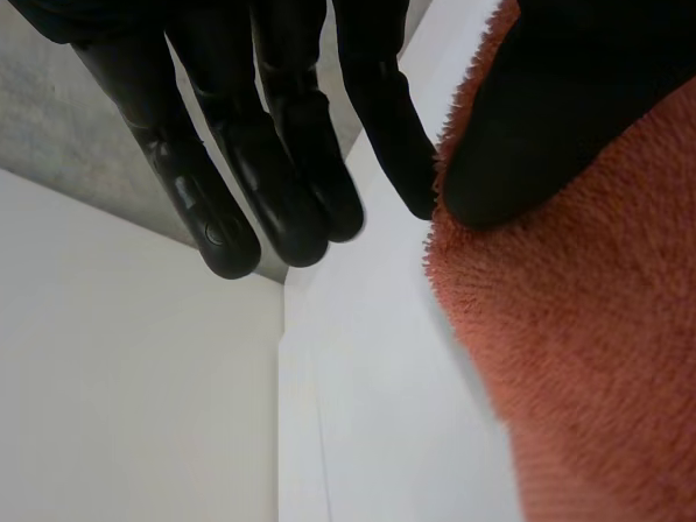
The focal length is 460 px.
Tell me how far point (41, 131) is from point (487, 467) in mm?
621

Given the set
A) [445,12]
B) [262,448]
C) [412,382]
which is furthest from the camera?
[445,12]

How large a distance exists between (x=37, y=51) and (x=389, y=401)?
0.556m

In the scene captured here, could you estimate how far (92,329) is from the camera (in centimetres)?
42.8

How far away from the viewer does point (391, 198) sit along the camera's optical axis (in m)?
0.385

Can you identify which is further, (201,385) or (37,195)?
(37,195)

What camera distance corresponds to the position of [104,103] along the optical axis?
55.2cm

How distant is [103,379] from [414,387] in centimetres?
28.6

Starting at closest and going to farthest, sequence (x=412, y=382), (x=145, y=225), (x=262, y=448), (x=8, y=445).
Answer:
(x=412, y=382)
(x=8, y=445)
(x=262, y=448)
(x=145, y=225)

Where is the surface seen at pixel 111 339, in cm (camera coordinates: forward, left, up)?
(42.7, 22.1, -7.4)

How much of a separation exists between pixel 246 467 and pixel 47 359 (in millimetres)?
187

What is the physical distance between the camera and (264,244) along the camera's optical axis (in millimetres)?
659

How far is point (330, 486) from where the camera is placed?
0.274 metres

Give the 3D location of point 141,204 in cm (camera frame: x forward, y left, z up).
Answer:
(61.2, 27.4, 7.5)

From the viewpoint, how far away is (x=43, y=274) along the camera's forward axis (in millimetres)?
456

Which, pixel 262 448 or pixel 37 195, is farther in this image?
pixel 37 195

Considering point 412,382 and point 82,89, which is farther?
point 82,89

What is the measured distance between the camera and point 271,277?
0.678 meters

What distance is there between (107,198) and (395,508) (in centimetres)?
55.5

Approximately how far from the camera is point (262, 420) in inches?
16.58

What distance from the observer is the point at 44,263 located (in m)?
0.469

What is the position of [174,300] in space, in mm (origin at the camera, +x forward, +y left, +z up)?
(520, 197, -44)

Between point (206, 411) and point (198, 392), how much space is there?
24mm
